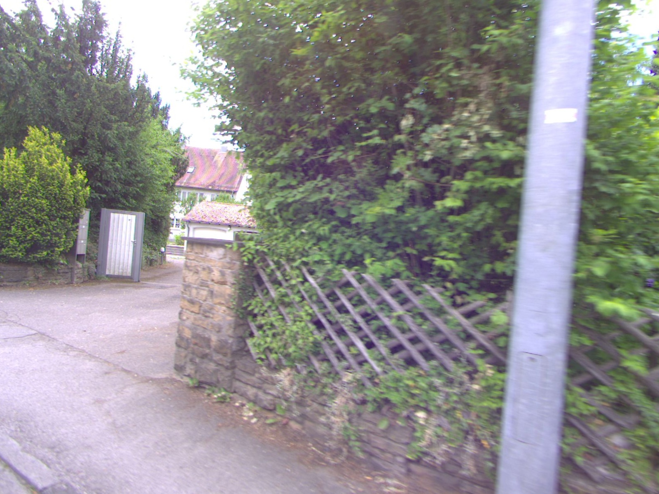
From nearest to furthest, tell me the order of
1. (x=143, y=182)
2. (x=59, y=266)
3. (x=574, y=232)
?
1. (x=574, y=232)
2. (x=59, y=266)
3. (x=143, y=182)

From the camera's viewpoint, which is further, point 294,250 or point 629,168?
point 294,250

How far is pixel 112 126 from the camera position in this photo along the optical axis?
32.7 feet

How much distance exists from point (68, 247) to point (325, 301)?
8090mm

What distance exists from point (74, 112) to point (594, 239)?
1075 cm

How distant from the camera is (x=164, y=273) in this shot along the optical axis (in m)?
14.7

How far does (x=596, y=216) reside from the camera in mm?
2151

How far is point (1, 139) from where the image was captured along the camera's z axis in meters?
9.94

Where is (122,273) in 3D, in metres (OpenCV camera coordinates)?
(-5.35, 0.68, 10.77)

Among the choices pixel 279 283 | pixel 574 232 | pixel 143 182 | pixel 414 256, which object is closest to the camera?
pixel 574 232

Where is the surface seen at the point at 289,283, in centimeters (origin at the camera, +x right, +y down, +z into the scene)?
(-32, 29, 332)

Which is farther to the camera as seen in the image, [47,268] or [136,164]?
[136,164]

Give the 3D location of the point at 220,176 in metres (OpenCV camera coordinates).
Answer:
(-12.25, -7.62, 46.65)

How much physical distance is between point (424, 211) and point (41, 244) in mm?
8407

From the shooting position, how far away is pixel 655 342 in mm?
1884

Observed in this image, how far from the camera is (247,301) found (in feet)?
11.7

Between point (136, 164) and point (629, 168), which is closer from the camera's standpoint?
point (629, 168)

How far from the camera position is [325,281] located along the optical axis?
9.84 ft

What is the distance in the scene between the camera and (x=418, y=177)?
108 inches

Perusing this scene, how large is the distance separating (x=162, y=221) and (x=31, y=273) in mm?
10224

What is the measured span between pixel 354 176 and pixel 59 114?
9.76 metres

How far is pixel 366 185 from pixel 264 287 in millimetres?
1221

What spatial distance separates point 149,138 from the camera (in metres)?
13.5
